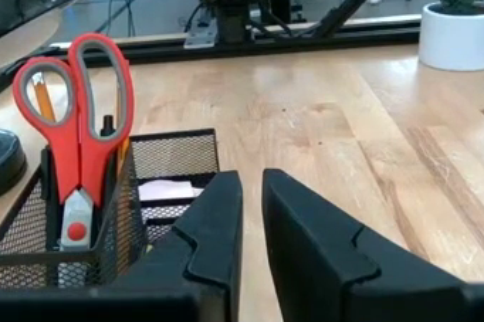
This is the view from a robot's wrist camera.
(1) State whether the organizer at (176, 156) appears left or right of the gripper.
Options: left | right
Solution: left
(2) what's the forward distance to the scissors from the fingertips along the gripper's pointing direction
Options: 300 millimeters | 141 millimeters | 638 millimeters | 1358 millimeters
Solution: 141 millimeters
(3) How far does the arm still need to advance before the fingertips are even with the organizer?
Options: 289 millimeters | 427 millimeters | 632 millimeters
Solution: 289 millimeters
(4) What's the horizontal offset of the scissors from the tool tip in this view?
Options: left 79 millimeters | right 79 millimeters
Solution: left 79 millimeters
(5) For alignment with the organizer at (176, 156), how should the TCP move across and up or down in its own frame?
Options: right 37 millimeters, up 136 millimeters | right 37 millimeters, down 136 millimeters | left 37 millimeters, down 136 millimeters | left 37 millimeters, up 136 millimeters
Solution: left 37 millimeters, down 136 millimeters
